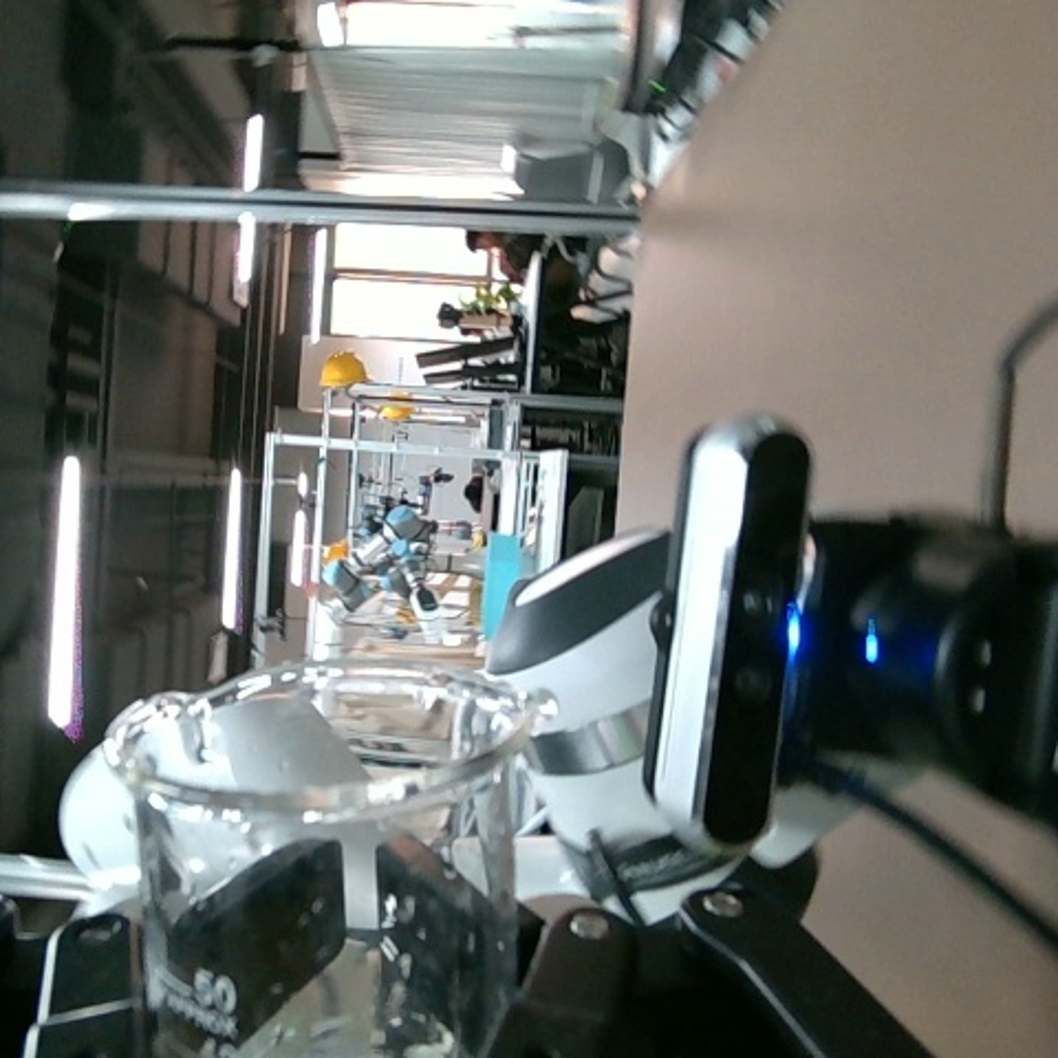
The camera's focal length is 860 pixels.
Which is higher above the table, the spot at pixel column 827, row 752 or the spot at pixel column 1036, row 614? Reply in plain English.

Of the spot at pixel column 827, row 752 and the spot at pixel column 1036, row 614, the spot at pixel column 827, row 752 is higher.

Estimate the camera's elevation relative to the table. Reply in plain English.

The lens's height over the table is 26.5 centimetres.

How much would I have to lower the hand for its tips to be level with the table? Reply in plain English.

The fingertips are 27.8 centimetres off the table.

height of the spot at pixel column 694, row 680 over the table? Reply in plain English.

Measured up from the table, the spot at pixel column 694, row 680 is at 21.2 centimetres.

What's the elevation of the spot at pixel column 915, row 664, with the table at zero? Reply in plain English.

Measured up from the table, the spot at pixel column 915, row 664 is at 17.0 centimetres.

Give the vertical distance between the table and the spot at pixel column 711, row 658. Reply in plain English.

Relative to the table, the height of the spot at pixel column 711, row 658 is 21.0 centimetres.

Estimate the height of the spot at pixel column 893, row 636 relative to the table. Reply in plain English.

The spot at pixel column 893, row 636 is 17.1 centimetres above the table.

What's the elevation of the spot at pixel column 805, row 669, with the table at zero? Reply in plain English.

The spot at pixel column 805, row 669 is 18.6 centimetres above the table.

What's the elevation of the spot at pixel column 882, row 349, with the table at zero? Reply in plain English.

Measured up from the table, the spot at pixel column 882, row 349 is at 0.0 centimetres.

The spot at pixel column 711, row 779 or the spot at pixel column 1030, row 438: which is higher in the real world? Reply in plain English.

Of the spot at pixel column 711, row 779 and the spot at pixel column 1030, row 438, the spot at pixel column 711, row 779 is higher.

